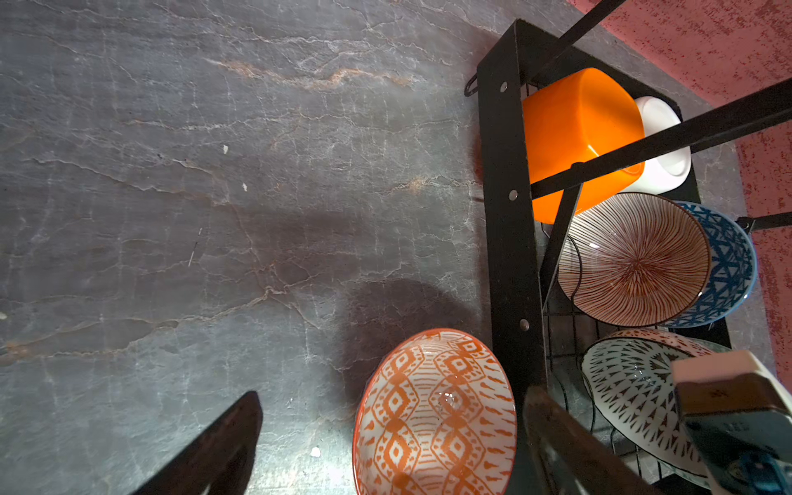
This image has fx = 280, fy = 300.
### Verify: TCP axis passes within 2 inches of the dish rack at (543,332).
Nope.

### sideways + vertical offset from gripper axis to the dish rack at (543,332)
Aligning the claw with the dish rack at (543,332) in the tool frame takes 4.0 inches to the right and 1.9 inches down.

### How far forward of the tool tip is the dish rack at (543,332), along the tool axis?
Approx. 3.2 inches.

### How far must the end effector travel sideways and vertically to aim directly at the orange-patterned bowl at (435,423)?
The offset is 1.3 inches to the right and 4.8 inches down.

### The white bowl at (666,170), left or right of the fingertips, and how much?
Probably 11.3 inches to the right.

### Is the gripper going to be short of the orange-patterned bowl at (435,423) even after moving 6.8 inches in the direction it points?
Nope.

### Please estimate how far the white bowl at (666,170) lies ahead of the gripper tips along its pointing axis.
9.1 inches from the fingertips.

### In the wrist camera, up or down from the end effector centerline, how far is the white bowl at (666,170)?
Moving 0.9 inches up aligns it.

